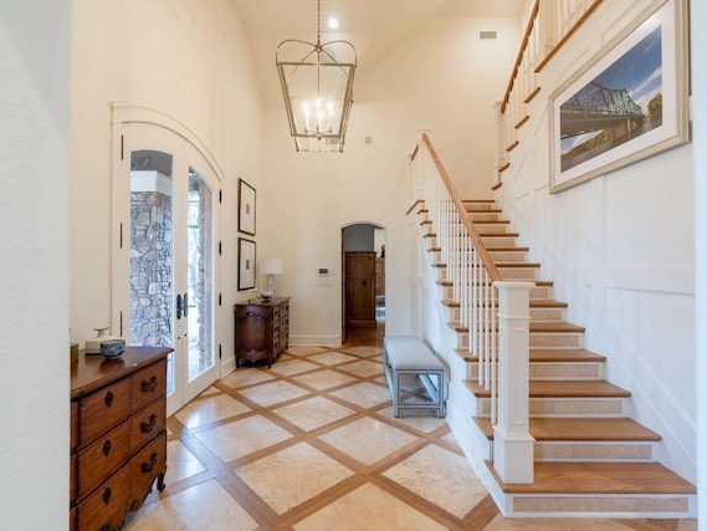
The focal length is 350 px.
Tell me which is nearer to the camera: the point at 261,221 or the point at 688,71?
the point at 688,71

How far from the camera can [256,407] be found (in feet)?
11.6

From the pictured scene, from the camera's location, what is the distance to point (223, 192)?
442 centimetres

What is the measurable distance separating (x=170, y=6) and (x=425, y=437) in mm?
4495

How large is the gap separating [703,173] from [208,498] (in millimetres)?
2676

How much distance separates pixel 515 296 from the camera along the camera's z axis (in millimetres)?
2032

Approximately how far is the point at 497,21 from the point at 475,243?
5.85m

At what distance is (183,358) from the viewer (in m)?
3.47

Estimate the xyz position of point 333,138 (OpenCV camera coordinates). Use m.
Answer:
(-0.22, -1.39, 3.79)

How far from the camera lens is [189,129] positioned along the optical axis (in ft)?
11.6

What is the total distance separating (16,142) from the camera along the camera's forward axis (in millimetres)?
564

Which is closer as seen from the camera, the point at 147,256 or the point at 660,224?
the point at 660,224

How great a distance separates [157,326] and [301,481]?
6.18ft

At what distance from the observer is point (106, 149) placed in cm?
244

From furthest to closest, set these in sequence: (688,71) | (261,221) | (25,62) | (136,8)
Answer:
(261,221), (136,8), (688,71), (25,62)

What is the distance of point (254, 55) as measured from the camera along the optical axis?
554cm

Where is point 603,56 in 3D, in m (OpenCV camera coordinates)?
(2.05, -1.71, 2.82)

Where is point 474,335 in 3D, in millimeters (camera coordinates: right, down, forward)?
(980, 566, 2801)

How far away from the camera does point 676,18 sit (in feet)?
7.08

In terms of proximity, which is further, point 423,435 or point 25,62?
point 423,435

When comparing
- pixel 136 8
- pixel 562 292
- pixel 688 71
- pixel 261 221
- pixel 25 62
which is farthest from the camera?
pixel 261 221

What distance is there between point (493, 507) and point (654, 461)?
1130 millimetres

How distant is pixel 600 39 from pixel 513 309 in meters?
2.58
